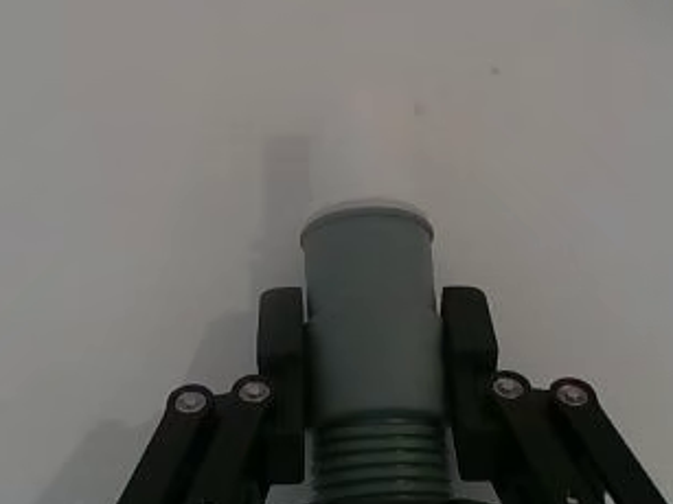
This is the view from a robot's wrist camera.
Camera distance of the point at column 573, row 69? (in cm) 21.5 cm
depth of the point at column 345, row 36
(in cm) 22.0 cm
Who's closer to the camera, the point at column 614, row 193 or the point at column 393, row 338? The point at column 393, row 338
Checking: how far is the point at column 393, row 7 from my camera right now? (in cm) 22.5 cm
